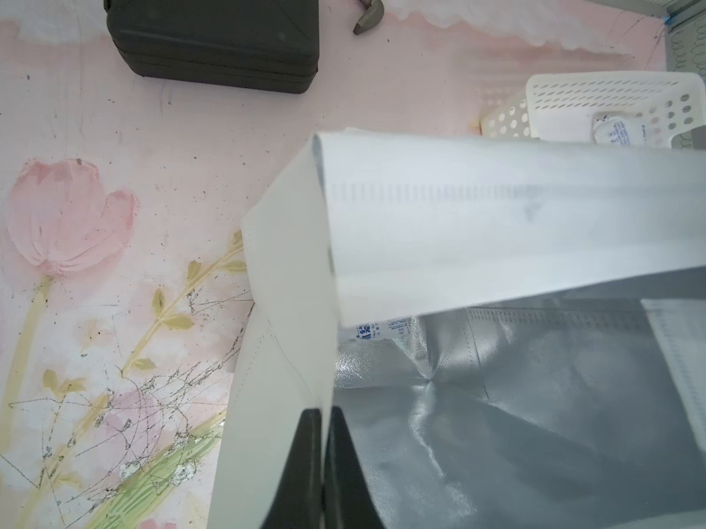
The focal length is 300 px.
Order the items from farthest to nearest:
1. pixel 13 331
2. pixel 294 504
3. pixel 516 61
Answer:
1. pixel 516 61
2. pixel 13 331
3. pixel 294 504

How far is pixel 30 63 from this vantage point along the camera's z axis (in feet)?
0.82

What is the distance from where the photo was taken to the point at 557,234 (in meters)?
0.09

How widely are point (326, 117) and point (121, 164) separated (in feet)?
0.75

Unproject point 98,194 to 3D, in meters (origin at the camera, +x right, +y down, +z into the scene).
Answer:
(-0.255, -0.065, 0.268)

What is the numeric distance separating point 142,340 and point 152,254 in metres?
0.08

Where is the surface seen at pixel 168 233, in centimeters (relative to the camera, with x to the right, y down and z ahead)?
(-19.3, -3.0, 29.0)

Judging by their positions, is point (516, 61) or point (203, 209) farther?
point (516, 61)

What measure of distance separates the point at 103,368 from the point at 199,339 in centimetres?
9.1

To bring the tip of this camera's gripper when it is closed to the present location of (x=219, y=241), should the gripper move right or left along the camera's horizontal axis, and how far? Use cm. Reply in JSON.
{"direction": "left", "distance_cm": 13.4}

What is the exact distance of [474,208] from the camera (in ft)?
0.26

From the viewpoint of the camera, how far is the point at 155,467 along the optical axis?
0.927ft

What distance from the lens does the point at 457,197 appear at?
0.251 feet

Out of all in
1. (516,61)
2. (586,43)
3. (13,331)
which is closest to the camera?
(13,331)

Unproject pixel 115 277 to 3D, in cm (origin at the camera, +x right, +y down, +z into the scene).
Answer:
(-23.8, 1.2, 27.2)

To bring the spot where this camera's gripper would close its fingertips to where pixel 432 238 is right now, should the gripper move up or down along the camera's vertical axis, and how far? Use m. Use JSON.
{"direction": "up", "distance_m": 0.054}

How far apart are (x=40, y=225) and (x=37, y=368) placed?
0.420 feet

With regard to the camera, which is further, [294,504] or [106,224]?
[106,224]

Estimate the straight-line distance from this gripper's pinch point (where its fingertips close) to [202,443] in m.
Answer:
0.28

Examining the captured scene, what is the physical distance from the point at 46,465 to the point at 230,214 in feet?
0.93

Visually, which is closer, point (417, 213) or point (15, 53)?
point (417, 213)

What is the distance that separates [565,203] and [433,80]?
38.3cm

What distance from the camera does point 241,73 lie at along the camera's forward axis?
0.29 m

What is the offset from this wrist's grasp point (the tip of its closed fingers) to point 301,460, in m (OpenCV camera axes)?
(-0.002, -0.004, -0.024)

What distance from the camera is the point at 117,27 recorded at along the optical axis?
8.87 inches

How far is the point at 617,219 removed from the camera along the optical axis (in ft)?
0.31

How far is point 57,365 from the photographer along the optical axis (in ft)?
0.83
